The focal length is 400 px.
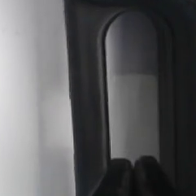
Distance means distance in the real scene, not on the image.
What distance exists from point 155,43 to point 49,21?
0.163 feet

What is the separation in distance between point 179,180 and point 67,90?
2.60 inches

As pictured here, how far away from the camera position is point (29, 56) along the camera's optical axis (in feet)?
0.595

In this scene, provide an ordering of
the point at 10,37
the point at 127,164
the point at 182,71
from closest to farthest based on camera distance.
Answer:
the point at 127,164
the point at 182,71
the point at 10,37

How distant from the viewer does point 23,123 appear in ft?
0.611

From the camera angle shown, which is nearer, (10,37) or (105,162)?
(105,162)

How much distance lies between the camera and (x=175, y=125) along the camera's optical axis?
0.499 ft

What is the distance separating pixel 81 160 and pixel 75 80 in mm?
32

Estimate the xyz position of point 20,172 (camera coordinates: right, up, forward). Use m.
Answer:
(-0.036, -0.035, 0.190)

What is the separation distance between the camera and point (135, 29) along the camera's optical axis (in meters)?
0.183

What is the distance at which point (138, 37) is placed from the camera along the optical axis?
0.184 m

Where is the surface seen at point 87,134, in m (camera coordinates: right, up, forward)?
(-0.004, -0.014, 0.154)

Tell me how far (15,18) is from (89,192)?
0.266 ft

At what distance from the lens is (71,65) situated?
0.494ft

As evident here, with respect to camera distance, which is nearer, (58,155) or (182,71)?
(182,71)

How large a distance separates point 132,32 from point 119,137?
0.164 ft

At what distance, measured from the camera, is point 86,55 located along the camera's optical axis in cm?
14.9

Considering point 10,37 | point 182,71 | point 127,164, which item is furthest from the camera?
point 10,37

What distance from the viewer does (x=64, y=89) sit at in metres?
0.186

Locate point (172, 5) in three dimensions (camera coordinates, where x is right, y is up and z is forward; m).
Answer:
(0.025, 0.031, 0.134)

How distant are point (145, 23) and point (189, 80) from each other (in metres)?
0.051

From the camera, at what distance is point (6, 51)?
18.0cm

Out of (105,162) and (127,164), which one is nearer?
(127,164)
